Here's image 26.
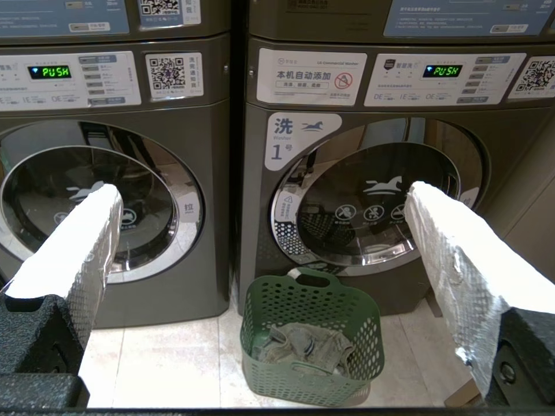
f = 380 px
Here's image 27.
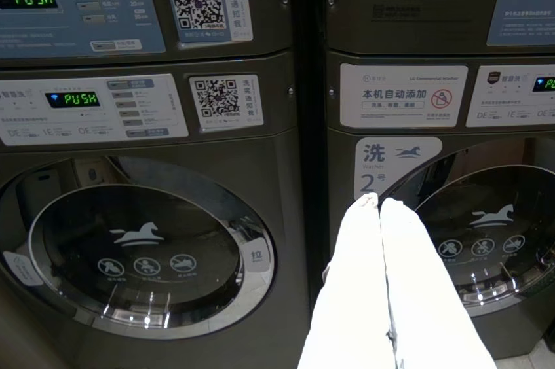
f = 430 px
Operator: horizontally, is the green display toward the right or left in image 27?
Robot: left
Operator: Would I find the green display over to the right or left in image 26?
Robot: left
